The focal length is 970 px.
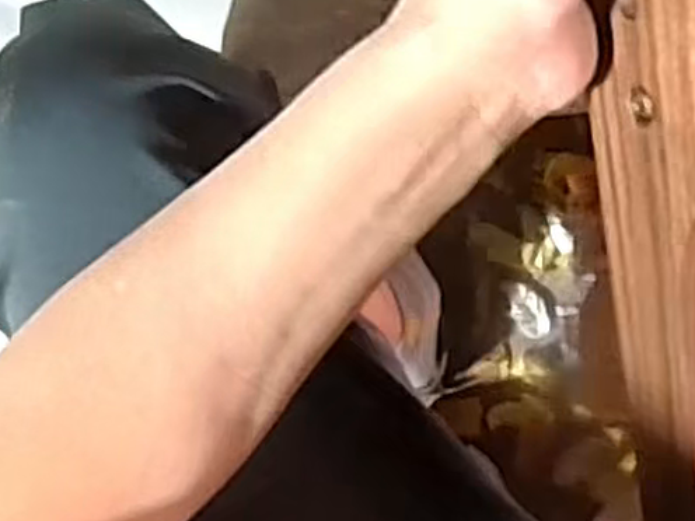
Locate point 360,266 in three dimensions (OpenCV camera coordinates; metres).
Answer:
(0.004, 0.002, 0.307)

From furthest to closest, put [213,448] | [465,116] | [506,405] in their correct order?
[506,405] → [213,448] → [465,116]

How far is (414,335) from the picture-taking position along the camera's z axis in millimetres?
689

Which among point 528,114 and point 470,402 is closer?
point 528,114

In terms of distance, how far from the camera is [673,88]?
0.285 metres

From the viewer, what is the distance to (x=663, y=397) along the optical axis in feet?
1.118

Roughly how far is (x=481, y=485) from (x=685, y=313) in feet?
0.436

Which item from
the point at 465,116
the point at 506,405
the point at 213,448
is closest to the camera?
the point at 465,116

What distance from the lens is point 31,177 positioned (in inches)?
13.52

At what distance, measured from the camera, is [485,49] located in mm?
272

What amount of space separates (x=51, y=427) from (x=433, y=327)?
43.7cm

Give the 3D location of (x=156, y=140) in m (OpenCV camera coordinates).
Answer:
(-0.070, -0.044, 0.347)

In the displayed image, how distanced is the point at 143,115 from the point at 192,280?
79mm

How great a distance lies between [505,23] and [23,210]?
0.610 ft

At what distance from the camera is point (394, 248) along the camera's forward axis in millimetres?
307

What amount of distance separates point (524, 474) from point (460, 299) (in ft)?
0.476

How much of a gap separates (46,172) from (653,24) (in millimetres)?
208

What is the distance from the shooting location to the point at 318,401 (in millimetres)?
393

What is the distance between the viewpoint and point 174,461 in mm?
313

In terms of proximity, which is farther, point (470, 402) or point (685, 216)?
point (470, 402)

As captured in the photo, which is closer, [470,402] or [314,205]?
[314,205]

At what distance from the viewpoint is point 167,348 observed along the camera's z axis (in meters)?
0.301

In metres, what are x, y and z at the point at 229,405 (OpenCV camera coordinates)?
(-0.038, 0.046, 0.314)
